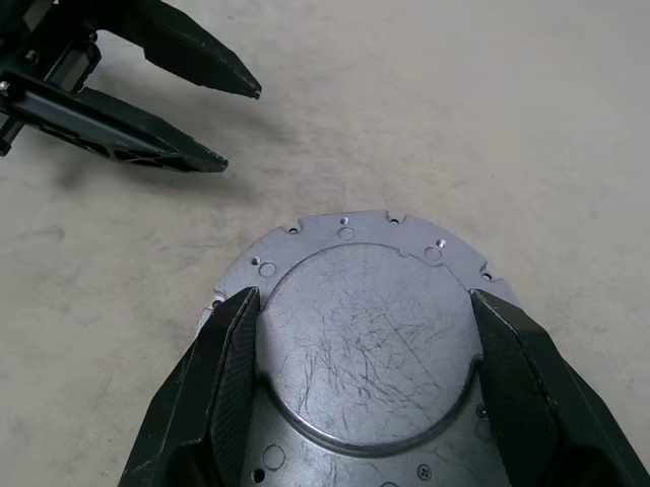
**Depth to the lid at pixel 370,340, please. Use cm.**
Somewhere near 9.8 centimeters.

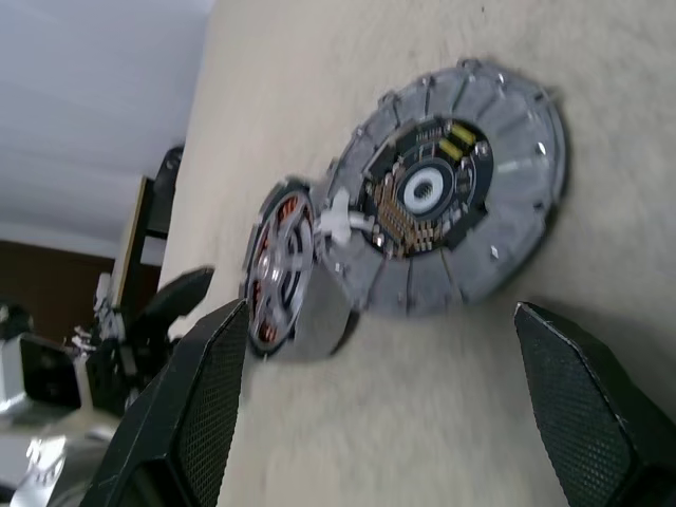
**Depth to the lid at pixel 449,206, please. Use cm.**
Somewhere near 11.8 centimeters.

